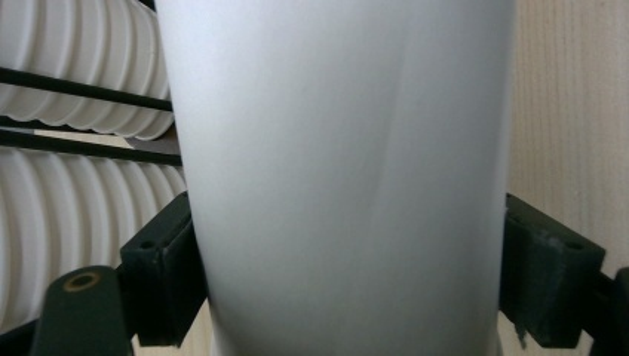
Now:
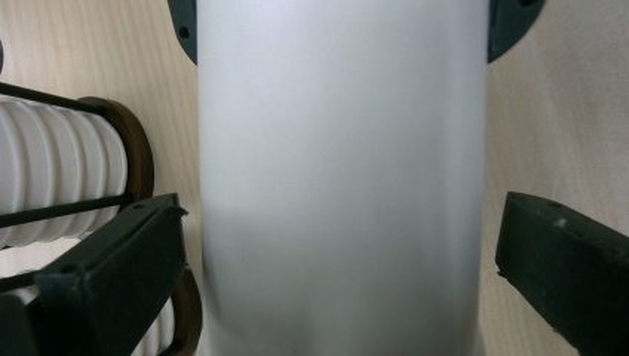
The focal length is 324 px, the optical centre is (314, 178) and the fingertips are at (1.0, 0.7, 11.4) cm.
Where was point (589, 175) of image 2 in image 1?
out of view
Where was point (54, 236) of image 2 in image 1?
[112, 128]
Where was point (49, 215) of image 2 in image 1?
[116, 99]
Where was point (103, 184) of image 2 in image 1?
[167, 86]
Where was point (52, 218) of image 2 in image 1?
[118, 103]
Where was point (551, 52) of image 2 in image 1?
out of view
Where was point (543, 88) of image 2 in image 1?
out of view
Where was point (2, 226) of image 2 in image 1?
[77, 94]
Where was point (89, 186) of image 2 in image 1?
[156, 83]
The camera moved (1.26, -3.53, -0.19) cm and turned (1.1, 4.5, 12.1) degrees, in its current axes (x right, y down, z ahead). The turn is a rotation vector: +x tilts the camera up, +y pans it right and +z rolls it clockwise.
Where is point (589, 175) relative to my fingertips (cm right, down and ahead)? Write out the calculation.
Same point in image 1: out of view, so can't triangulate
Depth ≈ 13.1 cm
Right of the camera ≈ 11.3 cm
Down from the camera ≈ -0.1 cm
Offset = (right, down, depth) - fingertips = (11.3, -0.1, 13.1) - (1.0, 0.7, 11.4) = (10.3, -0.8, 1.7) cm
If I closed now, would that point be between the fingertips? no
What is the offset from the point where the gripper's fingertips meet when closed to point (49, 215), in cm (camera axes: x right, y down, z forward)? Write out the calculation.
Same point in image 1: (116, 99)
Lens distortion: small
With the camera's turn undone = (116, 99) rotated by (-1.1, -4.5, -12.1) degrees = (68, 150)
Parallax in y = 150 - 215 = -65 px
Pixels from centre = 150 - 178 = -28 px
Depth = (focal length × move down - pixels from centre × move ahead) / parallax = (324 × (-3.53) - (-28) × (-0.19)) / (-65) = (-1143.72 - 5.32) / (-65) = -1149.04 / (-65) = 17.7 cm
Right of the camera ≈ -14.7 cm
Down from the camera ≈ 2.1 cm
Offset = (right, down, depth) - fingertips = (-14.7, 2.1, 17.7) - (1.0, 0.7, 11.4) = (-15.7, 1.4, 6.3) cm
If I closed now, would that point be between the fingertips? no
